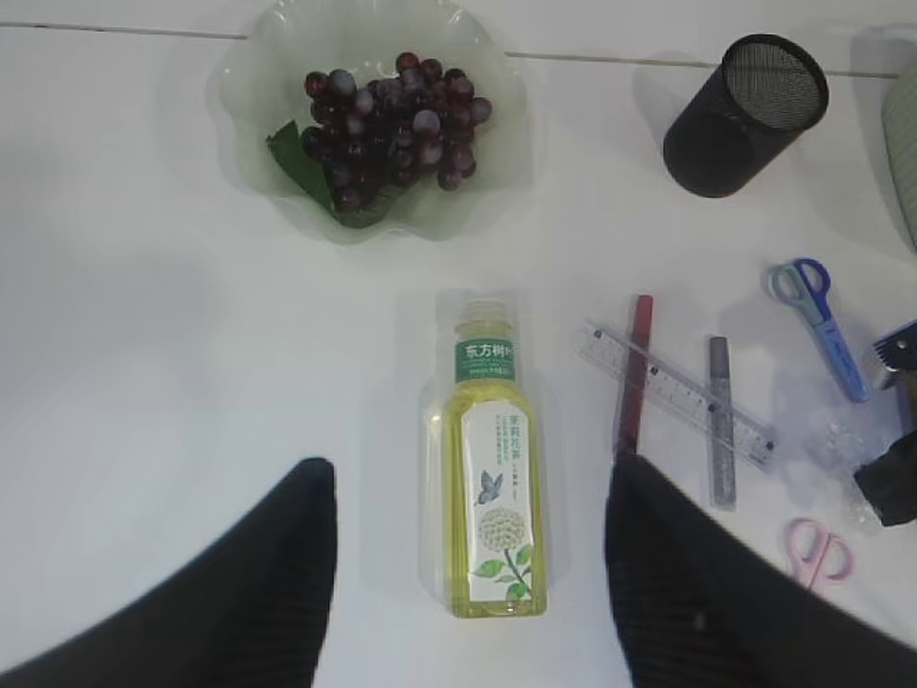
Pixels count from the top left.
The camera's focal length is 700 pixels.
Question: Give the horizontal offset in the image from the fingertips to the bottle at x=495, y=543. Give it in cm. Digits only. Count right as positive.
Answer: 1.7

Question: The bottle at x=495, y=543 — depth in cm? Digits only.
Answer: 42.3

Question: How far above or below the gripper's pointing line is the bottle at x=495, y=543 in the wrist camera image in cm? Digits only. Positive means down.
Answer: 20.4

